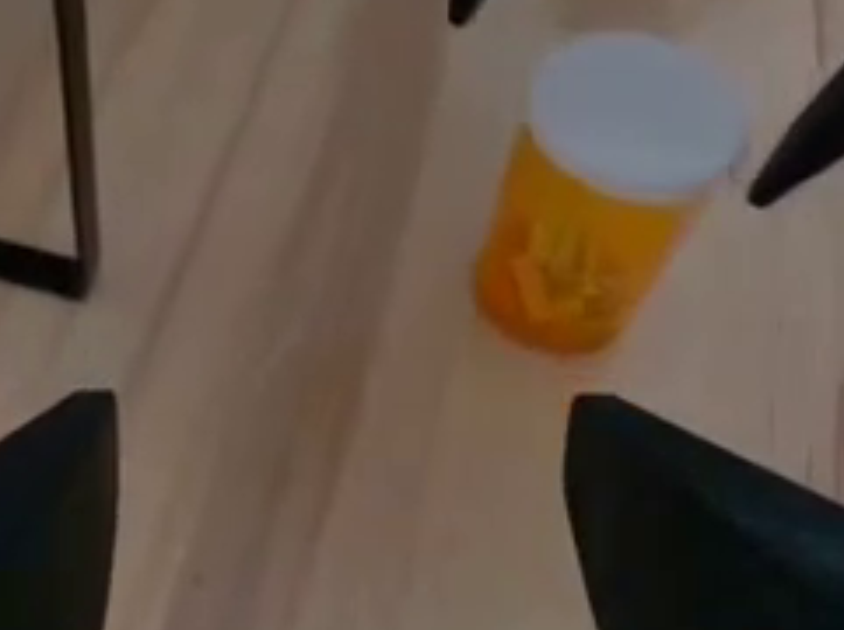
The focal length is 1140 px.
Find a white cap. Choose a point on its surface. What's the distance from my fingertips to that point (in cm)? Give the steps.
Where the fingertips would meet: pixel (365, 456), depth ~ 11.0 cm
White cap: pixel (639, 113), depth ~ 23.2 cm
Forward = object depth - fingertip depth = 23.2 - 11.0 = 12.2 cm
Right of the fingertips ~ 6.8 cm
Down from the fingertips ~ -4.9 cm
Distance = sqrt(forward**2 + right**2 + down**2) = sqrt(12.2**2 + 6.8**2 + (-4.9)**2) = 14.8 cm
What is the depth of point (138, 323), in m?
0.27
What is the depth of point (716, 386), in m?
0.27
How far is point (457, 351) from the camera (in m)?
0.27
